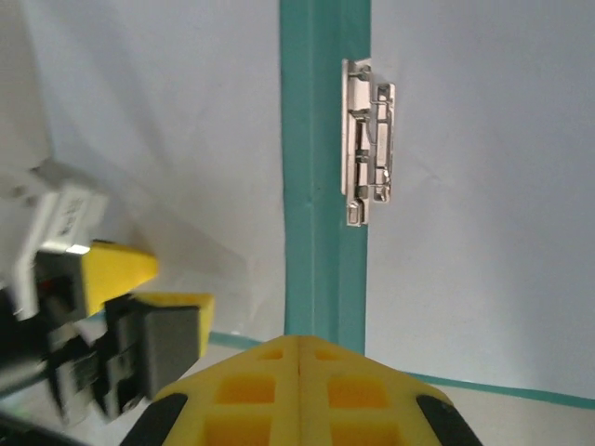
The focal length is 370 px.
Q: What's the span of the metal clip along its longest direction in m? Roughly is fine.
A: About 0.10 m.
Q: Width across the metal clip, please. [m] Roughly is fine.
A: About 0.03 m.
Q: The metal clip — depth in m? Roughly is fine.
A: About 0.23 m.
